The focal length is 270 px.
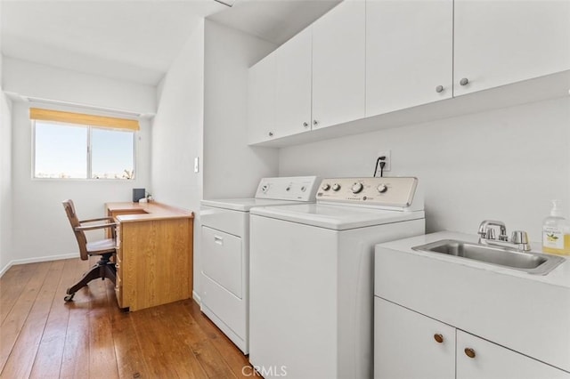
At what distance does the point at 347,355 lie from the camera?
1.09 m

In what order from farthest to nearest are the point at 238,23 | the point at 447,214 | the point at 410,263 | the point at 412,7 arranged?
1. the point at 238,23
2. the point at 447,214
3. the point at 412,7
4. the point at 410,263

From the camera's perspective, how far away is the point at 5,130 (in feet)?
10.2

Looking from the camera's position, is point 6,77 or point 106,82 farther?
point 106,82

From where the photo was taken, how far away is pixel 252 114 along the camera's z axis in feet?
8.01

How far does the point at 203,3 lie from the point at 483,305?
2.48 metres

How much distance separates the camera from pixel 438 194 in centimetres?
154

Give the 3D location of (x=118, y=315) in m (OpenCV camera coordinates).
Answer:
(-1.32, 1.00, 2.17)

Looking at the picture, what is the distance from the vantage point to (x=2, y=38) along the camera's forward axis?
2.63m

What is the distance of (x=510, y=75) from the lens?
98 centimetres

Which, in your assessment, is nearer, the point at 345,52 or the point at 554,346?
the point at 554,346

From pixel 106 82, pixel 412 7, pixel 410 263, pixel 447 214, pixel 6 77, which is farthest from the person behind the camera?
pixel 106 82

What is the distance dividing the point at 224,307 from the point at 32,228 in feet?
10.9

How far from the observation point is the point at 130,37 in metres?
2.60

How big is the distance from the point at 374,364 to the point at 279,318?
0.46m

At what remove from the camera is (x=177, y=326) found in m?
2.02

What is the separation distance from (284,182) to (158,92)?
8.71 ft

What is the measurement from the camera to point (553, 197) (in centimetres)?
116

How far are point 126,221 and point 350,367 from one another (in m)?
1.96

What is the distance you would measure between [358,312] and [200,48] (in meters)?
2.34

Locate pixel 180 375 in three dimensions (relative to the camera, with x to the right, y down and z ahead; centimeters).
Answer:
(-57, 101, 149)

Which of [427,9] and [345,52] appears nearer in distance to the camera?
[427,9]

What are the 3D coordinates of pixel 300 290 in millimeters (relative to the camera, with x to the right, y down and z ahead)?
(70, 451, 1224)
